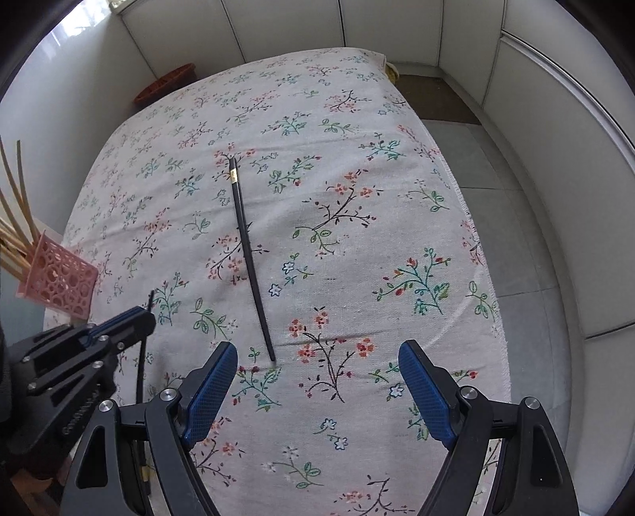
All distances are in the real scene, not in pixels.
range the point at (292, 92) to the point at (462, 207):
0.257 m.
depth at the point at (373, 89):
0.236 m.
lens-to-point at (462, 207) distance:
0.176 m.
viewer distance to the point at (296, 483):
0.118 m.
